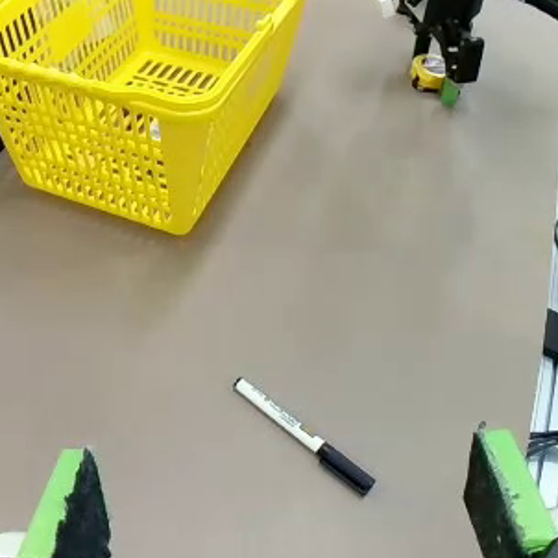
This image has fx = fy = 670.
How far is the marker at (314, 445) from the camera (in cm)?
53.9
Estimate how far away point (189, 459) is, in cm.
49.2
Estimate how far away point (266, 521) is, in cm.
46.4
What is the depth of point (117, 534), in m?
0.448
